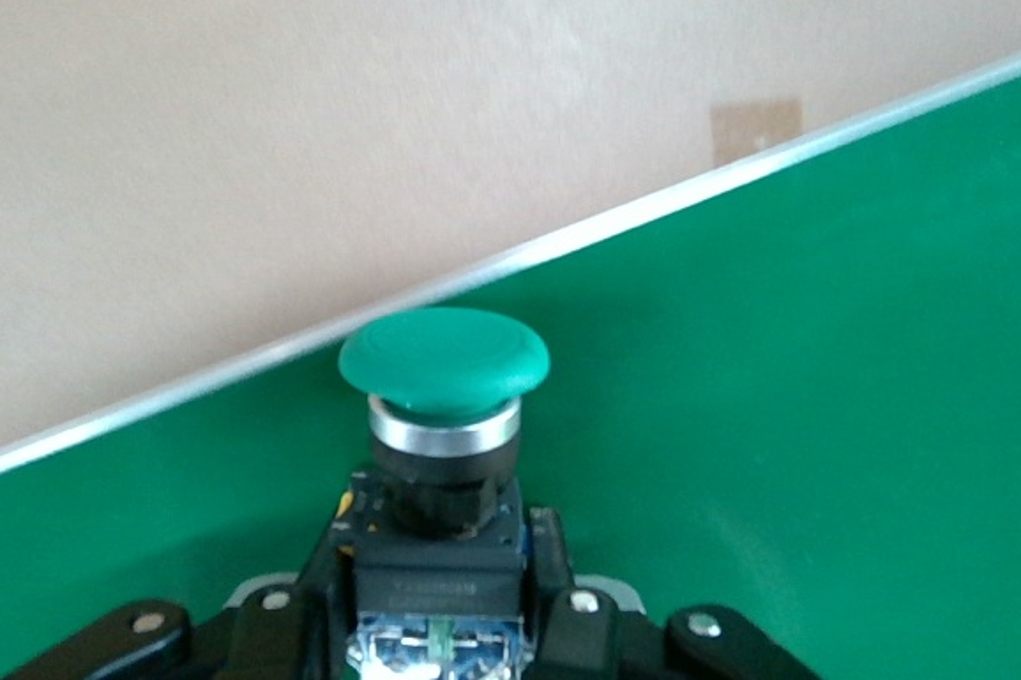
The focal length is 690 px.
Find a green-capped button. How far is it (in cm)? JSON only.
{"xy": [449, 364], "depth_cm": 12.2}
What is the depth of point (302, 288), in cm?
22.0
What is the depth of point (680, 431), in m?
0.160
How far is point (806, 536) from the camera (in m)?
0.165
